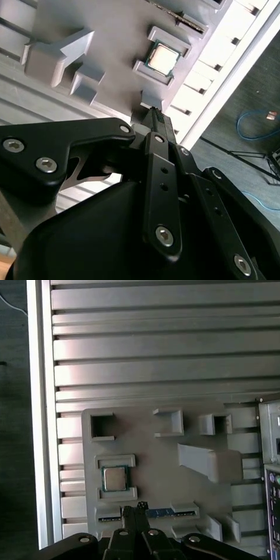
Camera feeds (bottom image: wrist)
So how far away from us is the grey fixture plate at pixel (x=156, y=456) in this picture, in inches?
14.0 in
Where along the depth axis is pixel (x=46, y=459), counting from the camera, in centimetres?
34.7 cm
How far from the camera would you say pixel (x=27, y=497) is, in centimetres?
114.3 cm
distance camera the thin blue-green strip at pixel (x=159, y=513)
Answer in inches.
13.3 in
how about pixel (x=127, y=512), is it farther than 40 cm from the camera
no
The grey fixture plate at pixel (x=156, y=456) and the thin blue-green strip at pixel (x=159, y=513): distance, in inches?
3.2 in
